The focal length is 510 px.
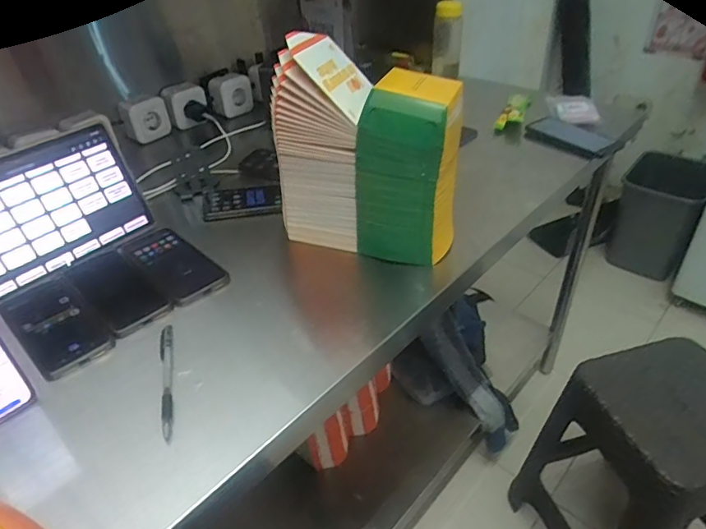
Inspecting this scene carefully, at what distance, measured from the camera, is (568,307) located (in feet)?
4.418

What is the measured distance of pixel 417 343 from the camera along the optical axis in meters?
1.281

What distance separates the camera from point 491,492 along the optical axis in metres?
1.266

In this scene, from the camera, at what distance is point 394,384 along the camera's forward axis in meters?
1.299

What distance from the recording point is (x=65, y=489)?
0.535 m

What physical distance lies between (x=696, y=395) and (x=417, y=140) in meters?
0.712

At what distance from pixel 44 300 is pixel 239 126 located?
2.045ft

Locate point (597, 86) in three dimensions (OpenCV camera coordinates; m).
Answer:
(0.770, -0.561, 1.604)

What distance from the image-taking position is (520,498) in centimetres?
118.7

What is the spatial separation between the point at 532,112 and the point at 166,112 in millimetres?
734

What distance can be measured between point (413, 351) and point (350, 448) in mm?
282

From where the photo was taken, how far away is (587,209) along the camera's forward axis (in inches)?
43.92

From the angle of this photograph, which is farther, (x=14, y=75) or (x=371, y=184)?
(x=14, y=75)

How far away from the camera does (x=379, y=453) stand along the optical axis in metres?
1.240

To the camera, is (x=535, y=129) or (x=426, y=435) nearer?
(x=535, y=129)

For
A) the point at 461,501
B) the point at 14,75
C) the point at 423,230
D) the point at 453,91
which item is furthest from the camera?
the point at 461,501

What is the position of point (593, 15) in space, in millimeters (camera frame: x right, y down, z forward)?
(719, -745, 1519)

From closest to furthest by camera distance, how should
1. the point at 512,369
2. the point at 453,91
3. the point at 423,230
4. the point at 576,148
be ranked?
the point at 453,91
the point at 423,230
the point at 576,148
the point at 512,369

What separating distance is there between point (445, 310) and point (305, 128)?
78.6 centimetres

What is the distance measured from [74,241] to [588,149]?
829mm

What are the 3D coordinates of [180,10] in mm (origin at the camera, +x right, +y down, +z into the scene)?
(-363, -535, 1071)

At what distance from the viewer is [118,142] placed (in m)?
1.022

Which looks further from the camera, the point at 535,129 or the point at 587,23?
the point at 587,23
